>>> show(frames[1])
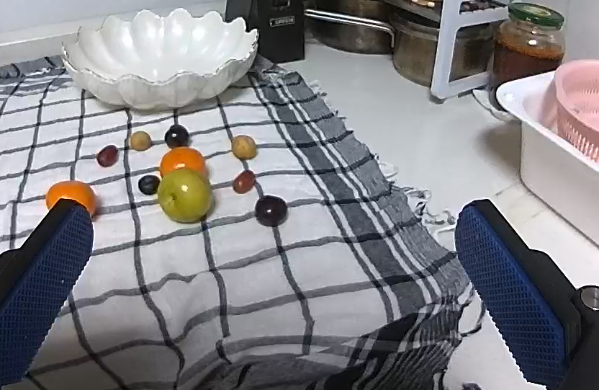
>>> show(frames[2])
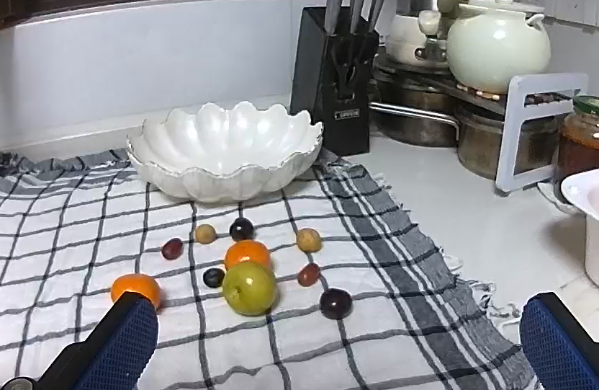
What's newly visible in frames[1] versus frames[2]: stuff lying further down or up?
Down
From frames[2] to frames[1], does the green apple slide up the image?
Yes
